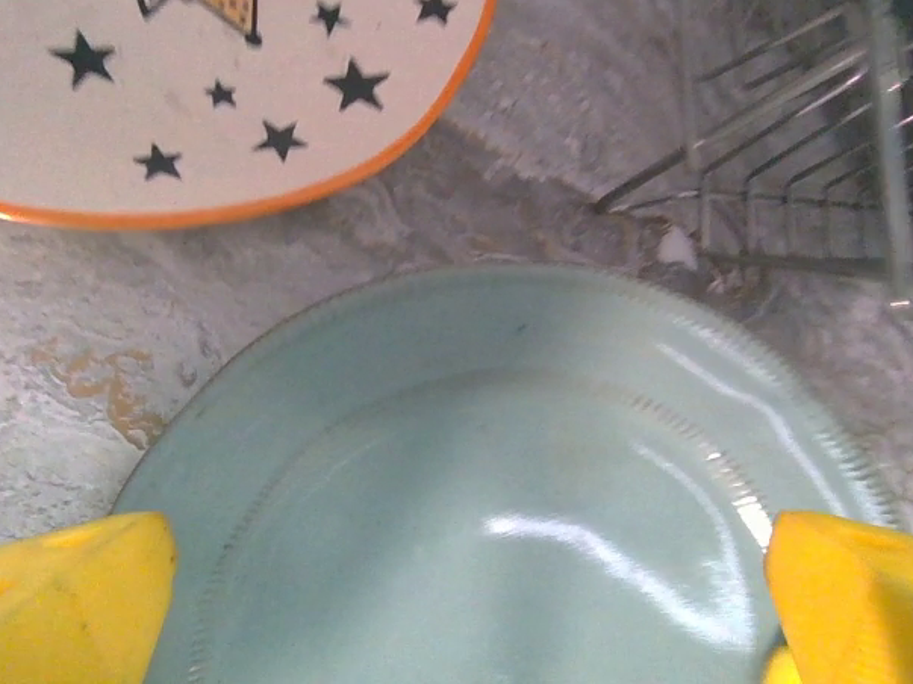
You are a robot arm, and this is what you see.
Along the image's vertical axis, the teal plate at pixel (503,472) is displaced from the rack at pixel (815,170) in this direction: down.
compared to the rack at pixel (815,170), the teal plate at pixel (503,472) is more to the left in this shot.
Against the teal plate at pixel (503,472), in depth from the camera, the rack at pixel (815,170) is farther.
